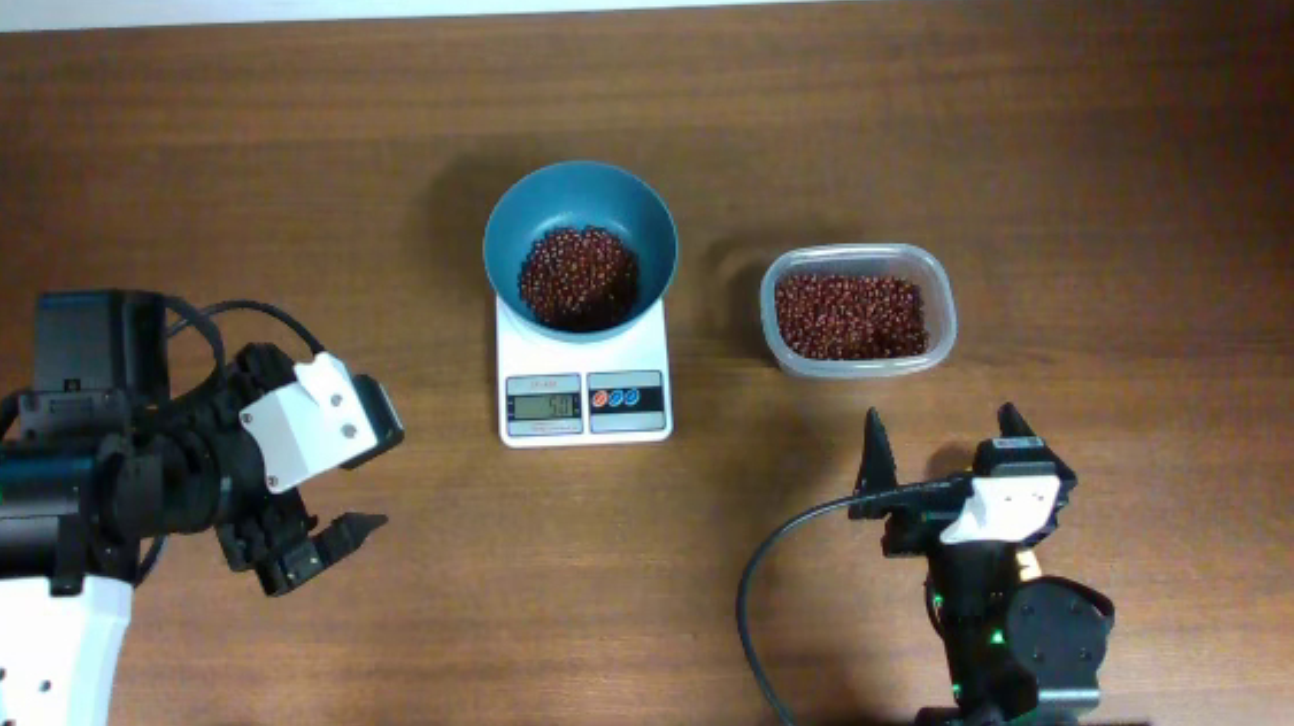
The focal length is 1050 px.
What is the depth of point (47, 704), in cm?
41.0
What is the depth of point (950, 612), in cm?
69.1
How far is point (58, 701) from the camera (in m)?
0.412
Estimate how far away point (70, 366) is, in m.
0.496
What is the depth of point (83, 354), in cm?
49.7
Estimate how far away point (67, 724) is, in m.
0.414
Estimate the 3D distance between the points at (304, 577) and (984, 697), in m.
0.422
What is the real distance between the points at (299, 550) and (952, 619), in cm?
42.4
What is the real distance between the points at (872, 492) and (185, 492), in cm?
43.5
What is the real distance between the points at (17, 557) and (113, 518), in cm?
3.9
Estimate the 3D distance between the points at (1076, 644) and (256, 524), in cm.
46.7
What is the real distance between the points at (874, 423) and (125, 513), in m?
0.508
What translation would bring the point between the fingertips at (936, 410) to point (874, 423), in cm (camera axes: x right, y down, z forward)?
-5.1, 0.8, -1.9
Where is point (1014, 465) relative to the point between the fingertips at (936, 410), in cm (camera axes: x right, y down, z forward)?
5.3, 3.9, -0.9
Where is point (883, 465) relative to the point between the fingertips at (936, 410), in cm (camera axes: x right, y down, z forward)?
-5.4, 3.4, -4.9
